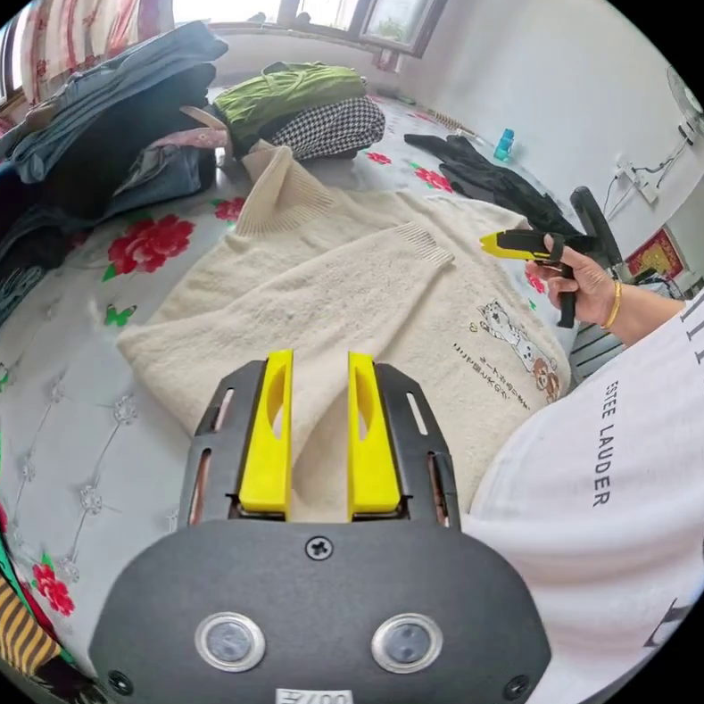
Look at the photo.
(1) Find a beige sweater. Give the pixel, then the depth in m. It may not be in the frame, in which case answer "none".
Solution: (358, 292), 0.342 meters
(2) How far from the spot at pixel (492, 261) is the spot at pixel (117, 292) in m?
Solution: 0.698 meters
